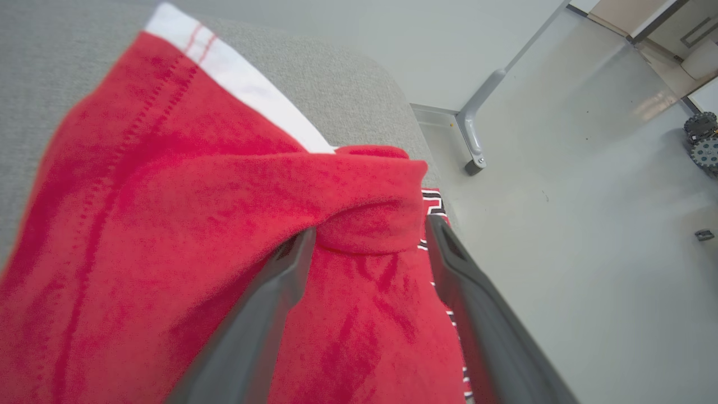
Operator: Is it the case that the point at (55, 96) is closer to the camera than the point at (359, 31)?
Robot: yes
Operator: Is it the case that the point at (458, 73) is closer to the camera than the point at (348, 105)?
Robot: no
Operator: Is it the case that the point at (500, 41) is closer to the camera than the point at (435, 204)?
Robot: no
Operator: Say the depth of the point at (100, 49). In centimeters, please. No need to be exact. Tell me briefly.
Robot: 21cm or so.
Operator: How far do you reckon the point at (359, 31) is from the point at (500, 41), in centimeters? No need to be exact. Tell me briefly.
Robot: Just about 32cm.
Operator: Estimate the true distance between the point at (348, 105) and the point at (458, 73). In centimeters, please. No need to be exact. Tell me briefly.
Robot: Roughly 51cm.
